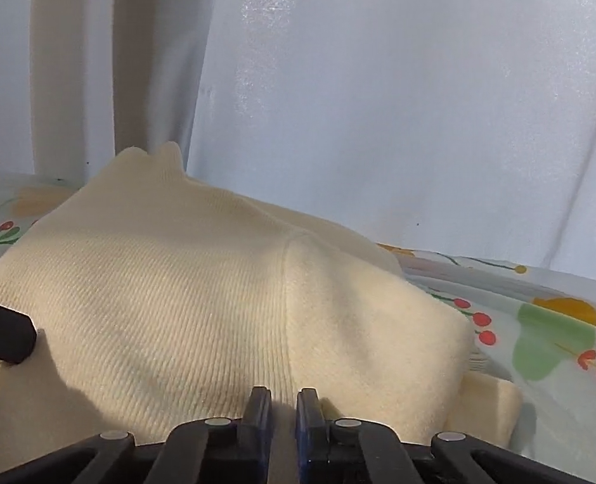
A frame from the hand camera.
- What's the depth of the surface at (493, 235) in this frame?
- 38.9 cm
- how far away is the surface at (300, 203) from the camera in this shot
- 40.5 cm
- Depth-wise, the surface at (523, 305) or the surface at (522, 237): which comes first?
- the surface at (523, 305)
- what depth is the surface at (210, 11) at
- 33.7 cm
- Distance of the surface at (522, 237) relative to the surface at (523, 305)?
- 11.9 cm
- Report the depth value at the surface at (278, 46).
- 33.9 cm
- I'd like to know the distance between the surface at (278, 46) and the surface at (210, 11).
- 6.3 cm
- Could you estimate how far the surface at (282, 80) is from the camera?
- 35.2 cm
